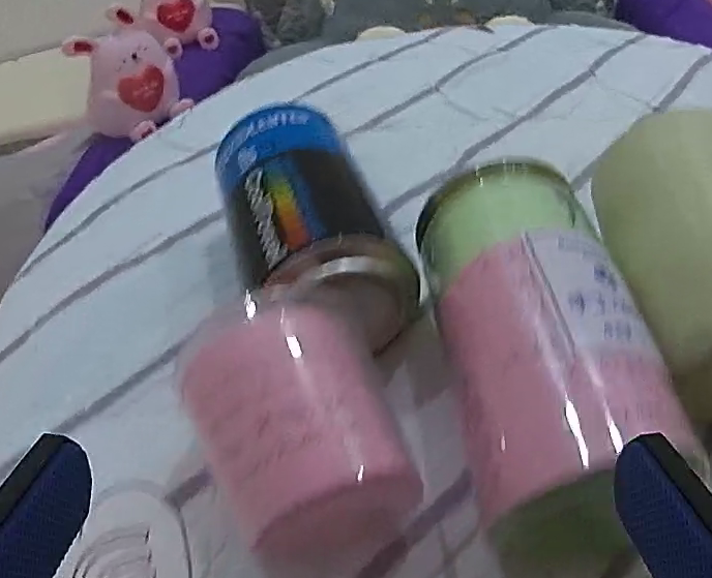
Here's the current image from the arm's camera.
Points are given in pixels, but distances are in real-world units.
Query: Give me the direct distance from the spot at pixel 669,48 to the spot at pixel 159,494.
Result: Around 17.1 inches
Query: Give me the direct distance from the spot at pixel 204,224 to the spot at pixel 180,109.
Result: Around 16.6 inches
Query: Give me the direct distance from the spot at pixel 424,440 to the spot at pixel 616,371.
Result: Around 3.3 inches
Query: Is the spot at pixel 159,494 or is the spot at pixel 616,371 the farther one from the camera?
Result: The spot at pixel 159,494
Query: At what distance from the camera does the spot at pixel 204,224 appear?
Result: Around 12.7 inches
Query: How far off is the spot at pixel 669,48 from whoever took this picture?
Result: Around 16.0 inches
